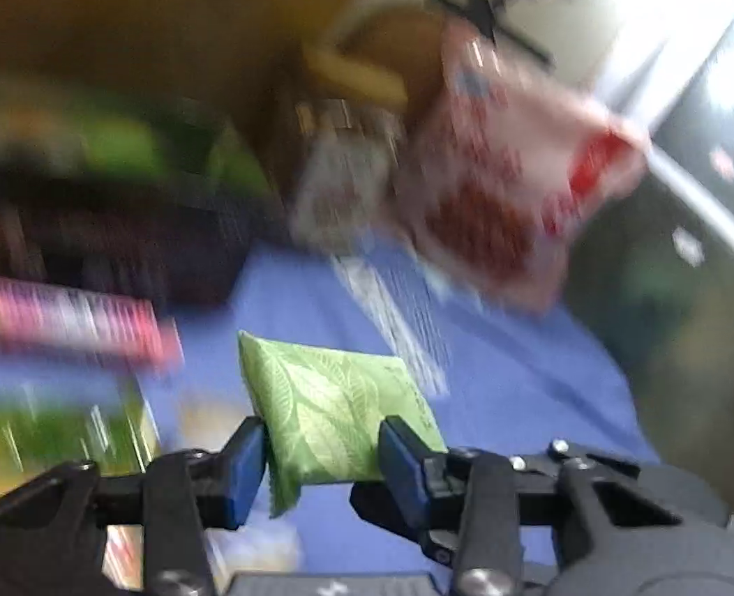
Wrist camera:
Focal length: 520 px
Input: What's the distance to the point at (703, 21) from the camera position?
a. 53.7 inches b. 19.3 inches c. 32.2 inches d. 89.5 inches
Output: b.
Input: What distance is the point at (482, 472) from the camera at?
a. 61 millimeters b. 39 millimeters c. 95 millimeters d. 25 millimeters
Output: c.
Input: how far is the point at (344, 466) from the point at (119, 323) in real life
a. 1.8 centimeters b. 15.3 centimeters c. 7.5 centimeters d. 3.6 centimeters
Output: b.
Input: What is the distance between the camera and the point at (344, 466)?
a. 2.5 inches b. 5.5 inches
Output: b.
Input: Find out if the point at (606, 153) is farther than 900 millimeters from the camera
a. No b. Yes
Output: a.
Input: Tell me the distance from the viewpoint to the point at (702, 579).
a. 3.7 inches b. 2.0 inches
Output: b.
